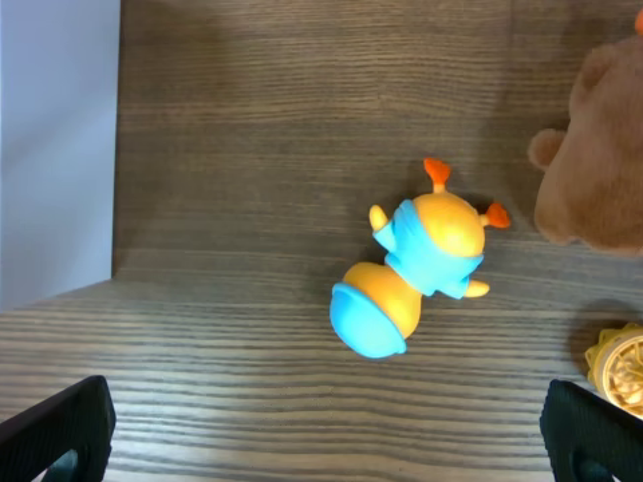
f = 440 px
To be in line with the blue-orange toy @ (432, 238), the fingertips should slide five centimetres right.
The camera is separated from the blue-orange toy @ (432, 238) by twenty-three centimetres.
